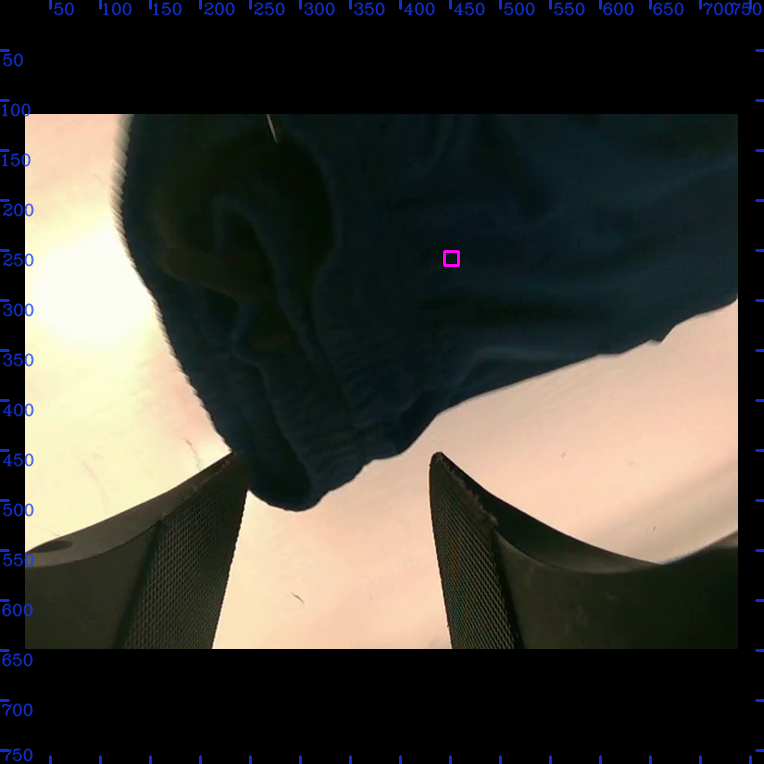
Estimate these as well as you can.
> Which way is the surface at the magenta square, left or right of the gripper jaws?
Right.
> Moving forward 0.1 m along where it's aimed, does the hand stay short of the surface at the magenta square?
No.
